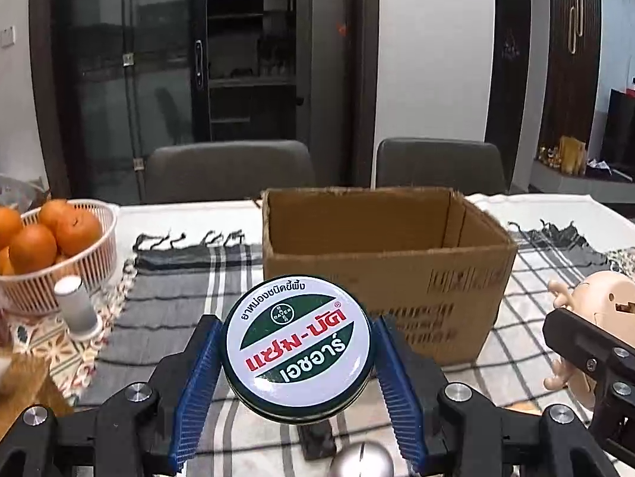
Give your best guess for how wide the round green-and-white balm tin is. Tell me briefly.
Something like 1.8in.
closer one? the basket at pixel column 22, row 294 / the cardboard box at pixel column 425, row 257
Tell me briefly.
Closer: the cardboard box
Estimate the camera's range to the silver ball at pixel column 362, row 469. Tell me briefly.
9.2in.
